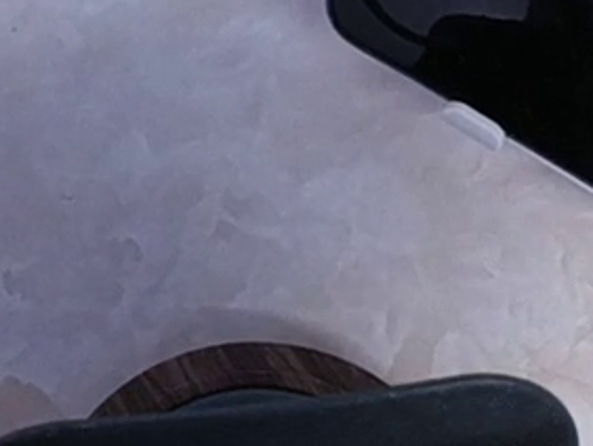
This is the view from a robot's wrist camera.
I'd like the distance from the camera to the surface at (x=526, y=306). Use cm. 18.4
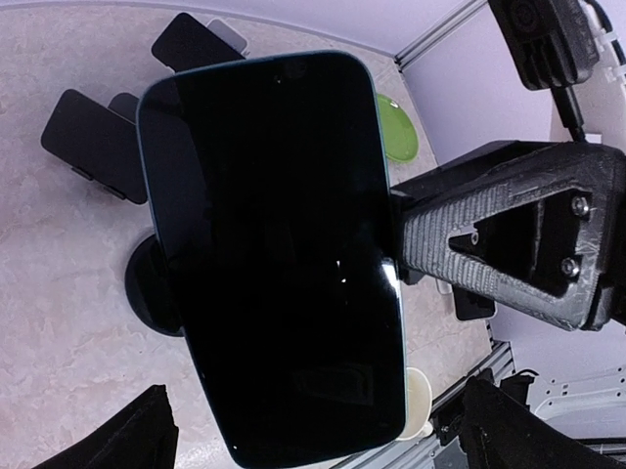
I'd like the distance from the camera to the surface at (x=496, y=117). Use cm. 63.5
